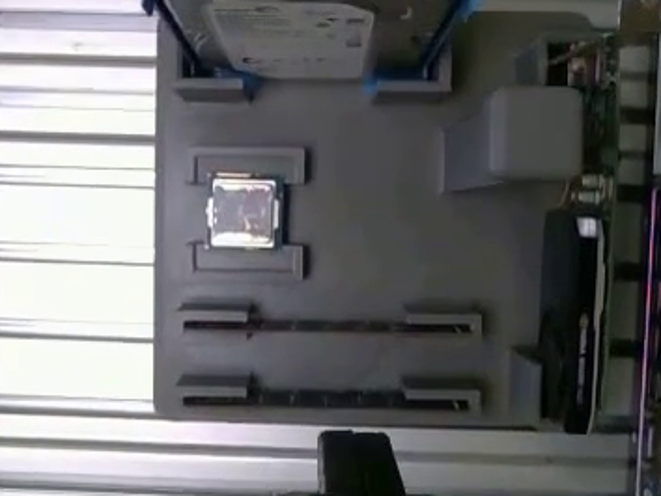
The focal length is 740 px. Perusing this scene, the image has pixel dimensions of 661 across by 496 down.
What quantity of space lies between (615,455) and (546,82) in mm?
192

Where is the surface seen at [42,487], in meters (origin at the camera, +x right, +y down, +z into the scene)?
(-0.149, 0.124, 0.376)

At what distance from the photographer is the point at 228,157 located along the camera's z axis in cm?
35.5

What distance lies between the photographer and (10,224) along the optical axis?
1.214 ft

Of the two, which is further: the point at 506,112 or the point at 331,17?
the point at 331,17

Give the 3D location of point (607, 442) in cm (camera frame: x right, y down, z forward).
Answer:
(14.0, 9.9, 38.1)

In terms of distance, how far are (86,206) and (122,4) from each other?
104 millimetres

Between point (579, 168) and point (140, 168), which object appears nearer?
point (579, 168)

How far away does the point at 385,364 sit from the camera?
0.37 meters

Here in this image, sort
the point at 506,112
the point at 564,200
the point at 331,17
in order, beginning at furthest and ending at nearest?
the point at 564,200, the point at 331,17, the point at 506,112

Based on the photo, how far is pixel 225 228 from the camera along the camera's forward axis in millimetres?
353

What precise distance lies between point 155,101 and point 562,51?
194 mm

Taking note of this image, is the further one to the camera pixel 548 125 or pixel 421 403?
pixel 421 403

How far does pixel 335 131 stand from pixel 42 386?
19.8 cm

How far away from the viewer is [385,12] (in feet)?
0.83

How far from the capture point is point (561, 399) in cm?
31.6

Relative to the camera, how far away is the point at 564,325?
1.018ft

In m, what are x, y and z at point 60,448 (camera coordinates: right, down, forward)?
(-0.139, 0.103, 0.376)

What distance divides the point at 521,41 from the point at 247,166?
0.15 meters

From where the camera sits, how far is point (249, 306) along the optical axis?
36.4cm

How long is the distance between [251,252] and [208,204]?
3.2 centimetres

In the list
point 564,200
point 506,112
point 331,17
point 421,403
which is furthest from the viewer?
point 421,403

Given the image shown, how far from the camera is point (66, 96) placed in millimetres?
368
